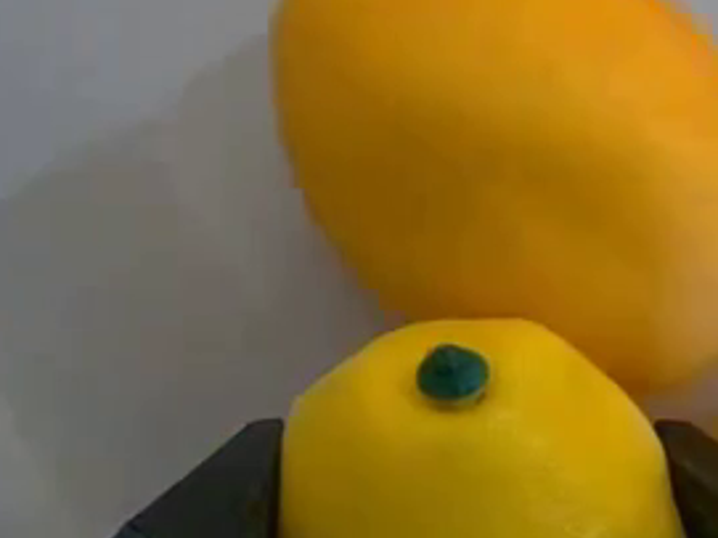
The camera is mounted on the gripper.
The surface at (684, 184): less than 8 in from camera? Yes.
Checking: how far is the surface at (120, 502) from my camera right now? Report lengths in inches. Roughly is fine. About 6 in.
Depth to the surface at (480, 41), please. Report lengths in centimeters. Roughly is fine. About 10 cm.
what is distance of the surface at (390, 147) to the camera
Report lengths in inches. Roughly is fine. About 4 in.
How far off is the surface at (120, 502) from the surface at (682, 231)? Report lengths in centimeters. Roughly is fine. About 11 cm.
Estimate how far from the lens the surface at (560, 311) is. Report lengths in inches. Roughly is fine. About 4 in.
